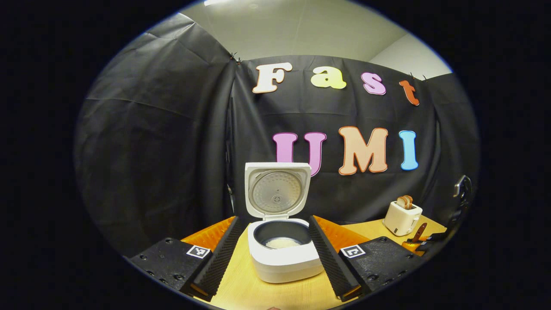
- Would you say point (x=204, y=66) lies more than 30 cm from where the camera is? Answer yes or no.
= yes
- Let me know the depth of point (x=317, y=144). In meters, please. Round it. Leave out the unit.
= 0.76
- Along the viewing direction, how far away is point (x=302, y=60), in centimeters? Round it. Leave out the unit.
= 77
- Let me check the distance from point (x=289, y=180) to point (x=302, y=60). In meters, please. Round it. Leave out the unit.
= 0.97
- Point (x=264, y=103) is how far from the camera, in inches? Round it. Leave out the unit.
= 33
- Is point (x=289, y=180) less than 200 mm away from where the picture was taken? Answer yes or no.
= no
